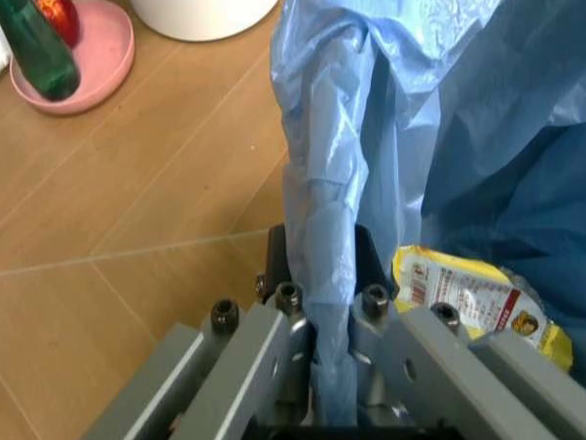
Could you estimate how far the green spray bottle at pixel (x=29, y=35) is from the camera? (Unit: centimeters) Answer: The camera is 47.0 cm from the green spray bottle at pixel (x=29, y=35).
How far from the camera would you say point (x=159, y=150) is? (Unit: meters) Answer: 0.517 m or so.
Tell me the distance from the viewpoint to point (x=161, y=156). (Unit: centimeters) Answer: Around 51.3 cm.
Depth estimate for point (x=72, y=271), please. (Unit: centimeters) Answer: Depth: 44.0 cm.
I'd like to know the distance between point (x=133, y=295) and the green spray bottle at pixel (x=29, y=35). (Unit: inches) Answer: About 13.7 in, straight-line.
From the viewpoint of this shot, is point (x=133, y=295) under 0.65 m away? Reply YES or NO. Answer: YES
